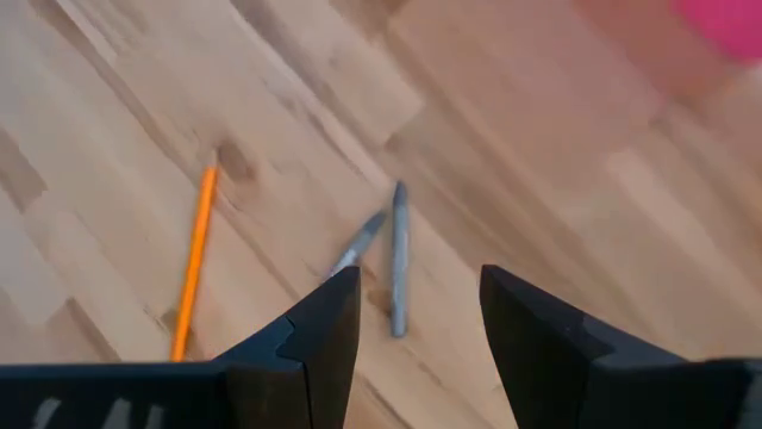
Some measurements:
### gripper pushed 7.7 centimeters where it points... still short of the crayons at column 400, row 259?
Yes

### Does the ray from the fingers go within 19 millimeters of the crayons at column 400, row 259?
No

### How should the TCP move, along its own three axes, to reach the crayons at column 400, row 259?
Left 0.4 centimeters, down 4.5 centimeters and forward 10.2 centimeters

